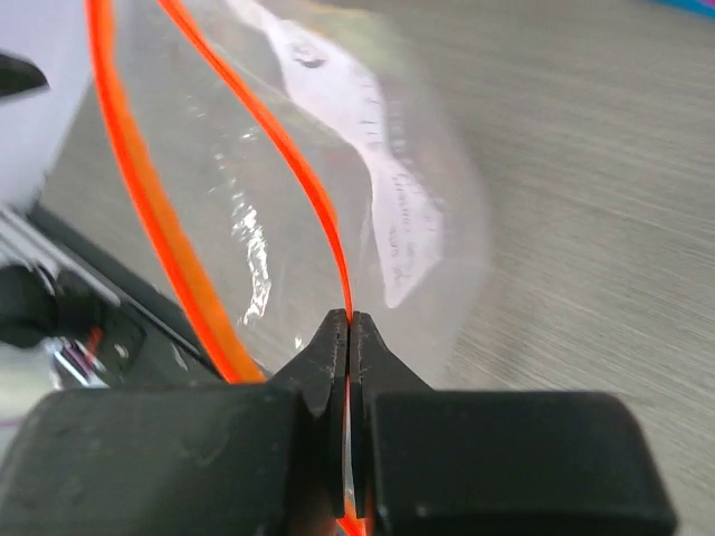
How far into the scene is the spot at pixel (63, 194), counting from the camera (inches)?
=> 26.1
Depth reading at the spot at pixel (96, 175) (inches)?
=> 25.0
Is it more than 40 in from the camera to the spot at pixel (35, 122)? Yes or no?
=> No
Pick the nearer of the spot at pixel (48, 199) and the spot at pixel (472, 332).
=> spot at pixel (472, 332)
